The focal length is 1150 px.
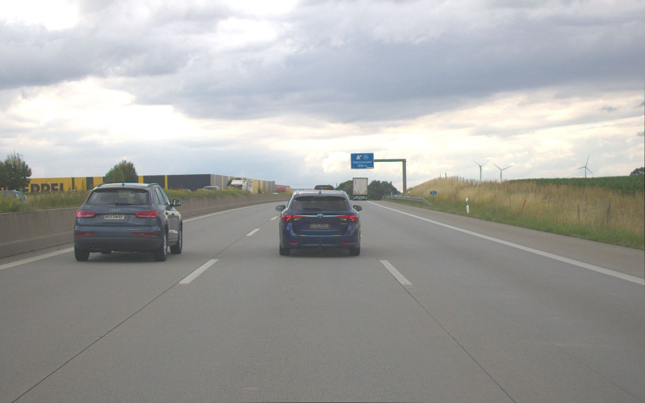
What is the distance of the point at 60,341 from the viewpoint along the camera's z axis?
1112cm

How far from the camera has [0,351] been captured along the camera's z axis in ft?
34.4

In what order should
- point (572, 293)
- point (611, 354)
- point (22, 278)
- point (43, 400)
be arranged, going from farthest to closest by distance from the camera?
point (22, 278) > point (572, 293) > point (611, 354) > point (43, 400)

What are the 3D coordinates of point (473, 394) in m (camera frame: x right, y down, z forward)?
(1.14, 1.45, 8.53)

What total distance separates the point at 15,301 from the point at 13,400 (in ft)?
23.2

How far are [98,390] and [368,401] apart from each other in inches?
80.0

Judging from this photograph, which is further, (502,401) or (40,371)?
(40,371)

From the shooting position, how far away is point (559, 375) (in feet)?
30.8

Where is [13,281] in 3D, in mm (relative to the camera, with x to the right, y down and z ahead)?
(-4825, 1308, 18083)

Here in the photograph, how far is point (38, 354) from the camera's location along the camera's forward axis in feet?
33.6

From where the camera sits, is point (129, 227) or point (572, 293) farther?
point (129, 227)

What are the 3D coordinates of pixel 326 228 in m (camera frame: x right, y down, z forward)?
(0.13, 0.62, 22.95)

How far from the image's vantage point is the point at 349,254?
83.2 feet

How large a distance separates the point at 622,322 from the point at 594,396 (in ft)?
16.2

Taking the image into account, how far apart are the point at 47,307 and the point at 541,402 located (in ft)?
25.6

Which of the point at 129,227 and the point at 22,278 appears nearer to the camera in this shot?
the point at 22,278

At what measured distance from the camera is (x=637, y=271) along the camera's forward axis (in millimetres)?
20565

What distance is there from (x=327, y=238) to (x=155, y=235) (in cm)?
377

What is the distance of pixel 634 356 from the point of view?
1056 cm

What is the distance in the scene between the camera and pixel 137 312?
1378 cm

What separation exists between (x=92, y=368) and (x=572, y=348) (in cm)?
446

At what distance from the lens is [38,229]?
26.4 meters

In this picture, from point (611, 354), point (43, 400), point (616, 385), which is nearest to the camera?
point (43, 400)
